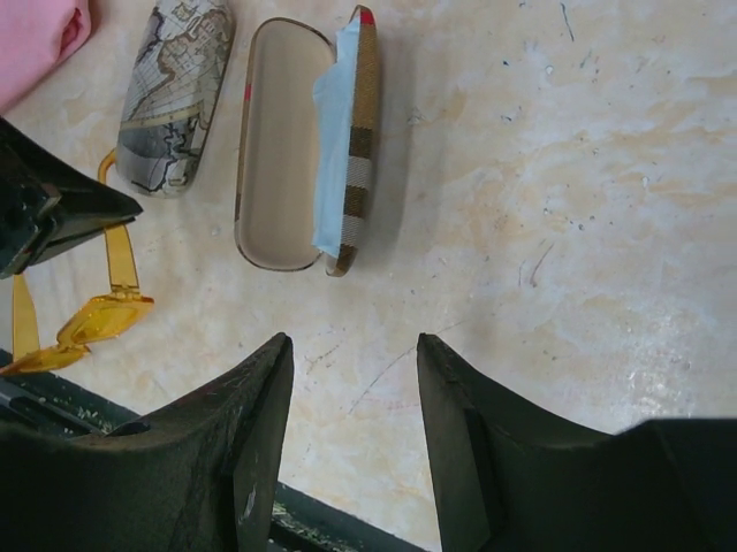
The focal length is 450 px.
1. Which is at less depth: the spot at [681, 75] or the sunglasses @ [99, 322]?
the spot at [681, 75]
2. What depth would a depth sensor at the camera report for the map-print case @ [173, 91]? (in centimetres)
32.0 cm
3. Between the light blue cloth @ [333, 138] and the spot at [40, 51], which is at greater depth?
the spot at [40, 51]
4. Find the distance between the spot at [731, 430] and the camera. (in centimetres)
3.5 cm
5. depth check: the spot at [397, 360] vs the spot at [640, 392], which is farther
the spot at [397, 360]
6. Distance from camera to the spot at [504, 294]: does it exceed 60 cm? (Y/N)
N
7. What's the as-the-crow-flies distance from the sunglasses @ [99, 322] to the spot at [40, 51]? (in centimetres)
27.6 cm
